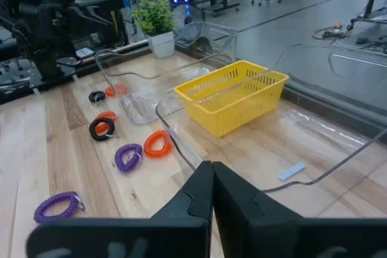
(1) how far is the hand from the purple keychain at (56, 206) at the finger tips
Round it. Use a full sentence.
Solution: The purple keychain at (56, 206) is located 28 centimeters from the end effector's fingertips.
